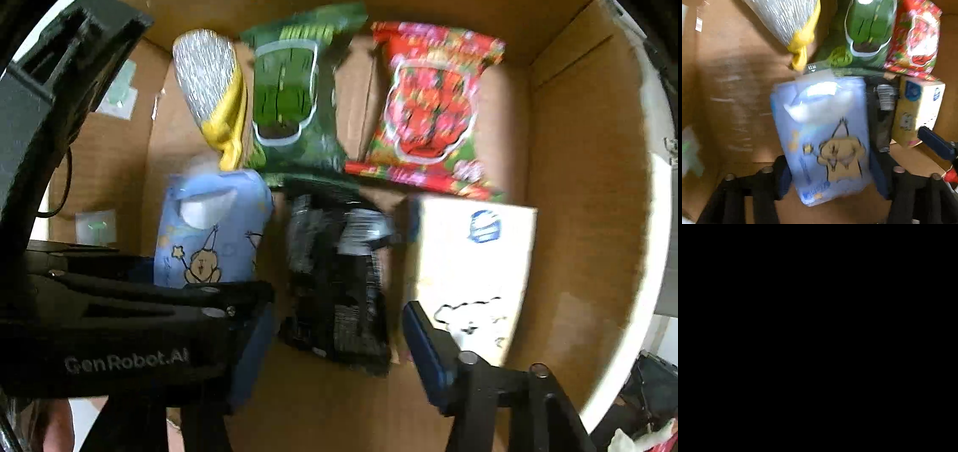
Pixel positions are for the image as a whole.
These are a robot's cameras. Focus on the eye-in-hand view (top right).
What is the distance between the camera and the point at (948, 103)?
a. 0.302 m b. 0.137 m c. 0.449 m d. 0.204 m
=> b
Kindly provide the distance between the point at (946, 94) and the point at (938, 58).
a. 0.060 m b. 0.031 m c. 0.016 m d. 0.115 m
=> a
From the camera, how far is the point at (938, 58)?
a. 0.069 m b. 0.145 m
=> b
